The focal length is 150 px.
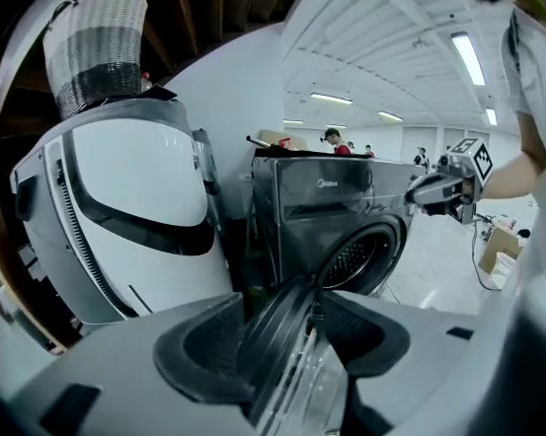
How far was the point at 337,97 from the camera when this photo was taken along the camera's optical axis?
329.1 centimetres

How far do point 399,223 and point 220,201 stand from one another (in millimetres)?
1307

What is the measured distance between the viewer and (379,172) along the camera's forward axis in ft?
1.063

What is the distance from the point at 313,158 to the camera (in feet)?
0.927

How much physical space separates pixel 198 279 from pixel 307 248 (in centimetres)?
36.1

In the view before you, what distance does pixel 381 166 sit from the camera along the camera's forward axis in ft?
1.048

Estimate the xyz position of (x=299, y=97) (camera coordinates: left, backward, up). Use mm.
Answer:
(-703, -3614, 3514)

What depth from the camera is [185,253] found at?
1.323 ft

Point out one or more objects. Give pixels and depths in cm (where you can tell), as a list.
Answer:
- white appliance (130, 200)
- washing machine (326, 204): 32.2 cm
- woven basket (101, 51)

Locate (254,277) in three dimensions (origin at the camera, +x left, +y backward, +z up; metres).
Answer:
(0.139, -1.029, -0.429)

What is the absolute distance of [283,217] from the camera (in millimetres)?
317

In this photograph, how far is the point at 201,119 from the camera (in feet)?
4.347

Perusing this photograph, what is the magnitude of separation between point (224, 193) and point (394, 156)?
7.584 metres

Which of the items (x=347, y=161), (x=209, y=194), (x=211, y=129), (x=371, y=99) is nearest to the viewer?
(x=347, y=161)

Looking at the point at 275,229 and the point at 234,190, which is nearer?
the point at 275,229

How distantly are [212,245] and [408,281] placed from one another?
2099 millimetres

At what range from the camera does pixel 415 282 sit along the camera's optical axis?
1.256 m

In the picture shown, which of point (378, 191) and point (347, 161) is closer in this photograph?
point (347, 161)
